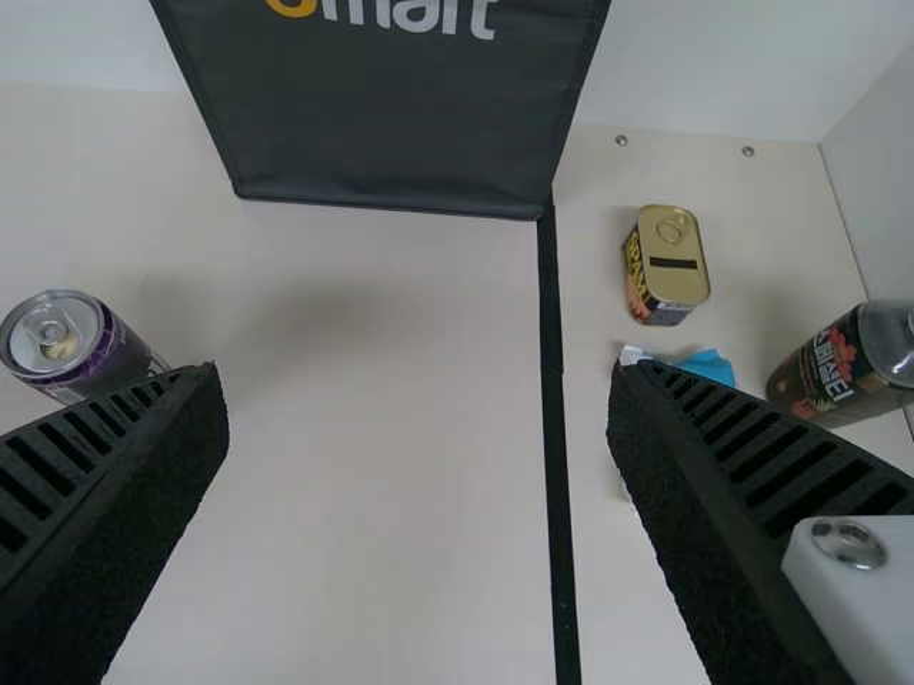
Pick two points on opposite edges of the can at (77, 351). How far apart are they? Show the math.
True size ≈ 5.4 cm
Edges: (40, 391), (113, 313)
Apparent size = √((113 - 40)² + (391 - 313)²) = 107 px
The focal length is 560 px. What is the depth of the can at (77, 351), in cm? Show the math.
Distance from the camera = focal length · true size / apparent size = 560 · 5.4 / 107 = 28.3 cm
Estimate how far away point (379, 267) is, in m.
0.502
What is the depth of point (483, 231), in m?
0.527
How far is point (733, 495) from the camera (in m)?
0.075
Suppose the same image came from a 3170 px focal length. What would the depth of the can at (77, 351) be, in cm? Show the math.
Distance from the camera = focal length · true size / apparent size = 3170 · 5.4 / 107 = 160.0 cm
